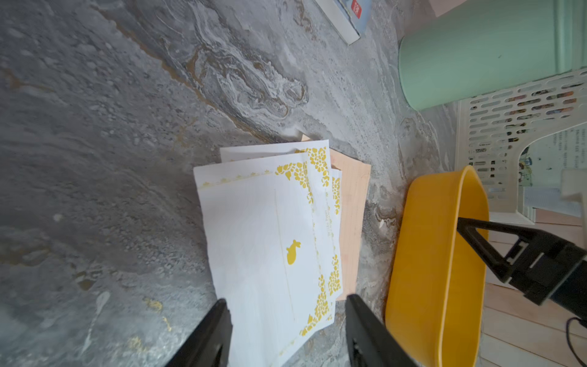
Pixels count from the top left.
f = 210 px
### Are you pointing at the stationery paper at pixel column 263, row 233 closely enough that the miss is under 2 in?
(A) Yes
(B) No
(A) Yes

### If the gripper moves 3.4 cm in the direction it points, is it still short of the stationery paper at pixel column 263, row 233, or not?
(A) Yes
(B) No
(A) Yes

